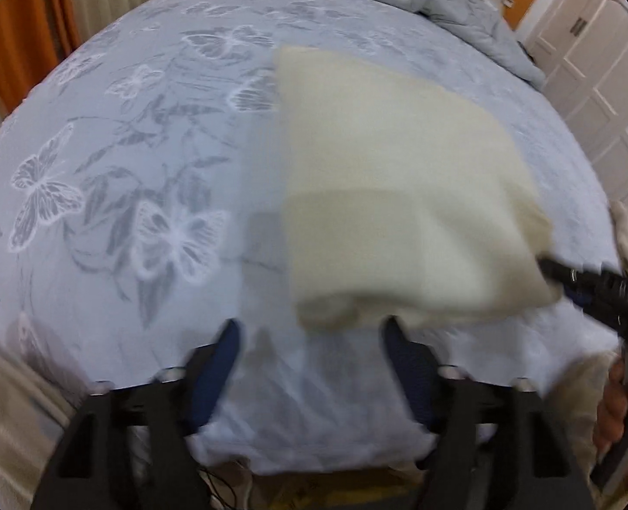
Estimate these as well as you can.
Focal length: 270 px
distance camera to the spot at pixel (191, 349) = 13.4 centimeters
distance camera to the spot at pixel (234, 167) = 18.5 centimeters
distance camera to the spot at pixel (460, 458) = 4.3 centimeters
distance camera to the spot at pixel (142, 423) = 6.1 centimeters
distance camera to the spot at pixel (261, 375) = 13.9 centimeters
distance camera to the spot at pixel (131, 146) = 17.2 centimeters
